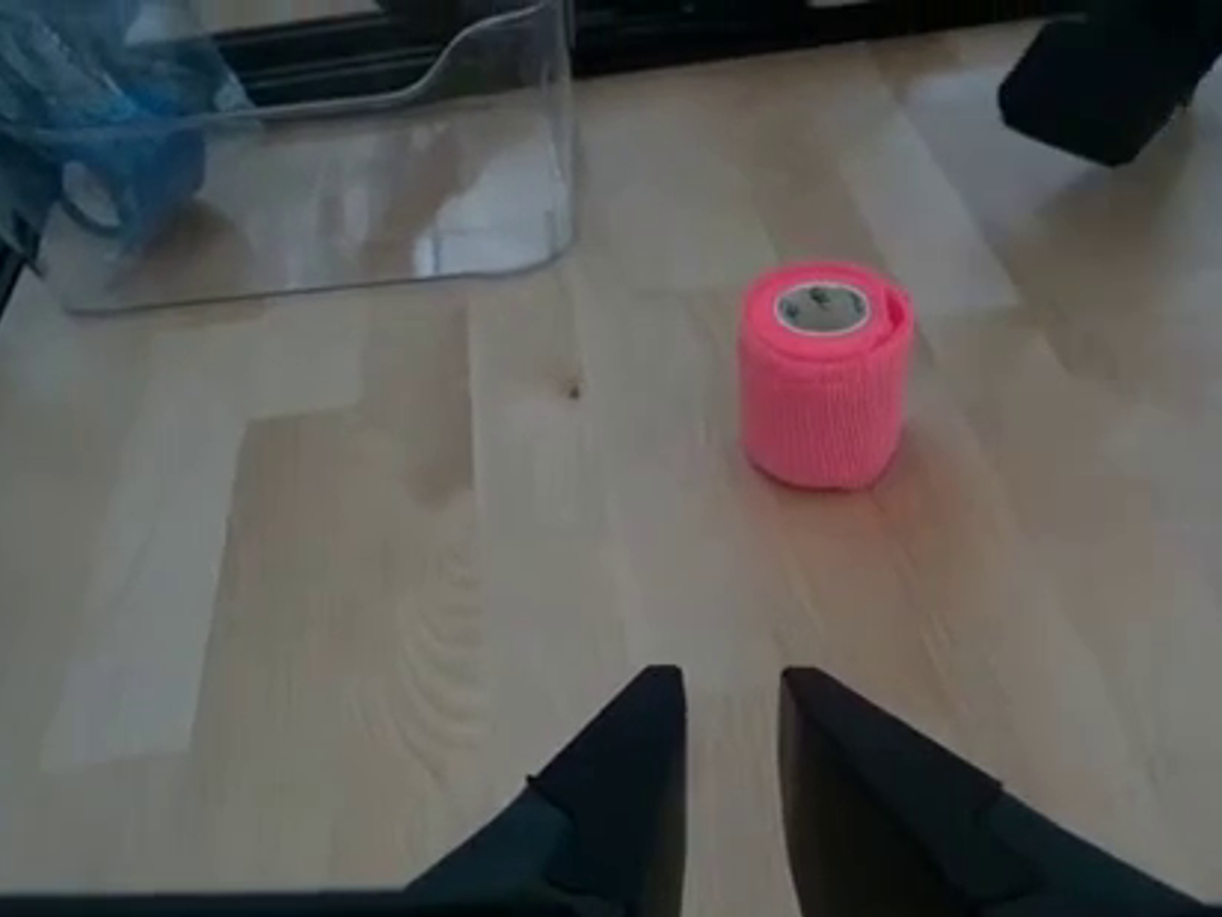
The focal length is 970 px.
* **the roll at 823,310 - width:** 1.9 inches
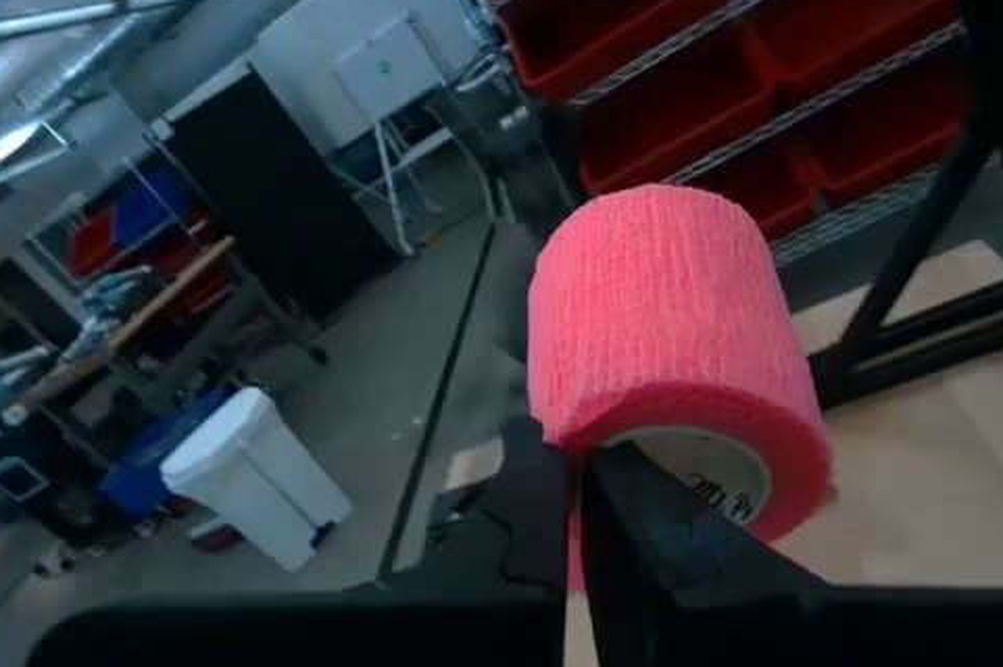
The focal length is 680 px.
* **the bin at 242,467 - width:** 14.7 inches
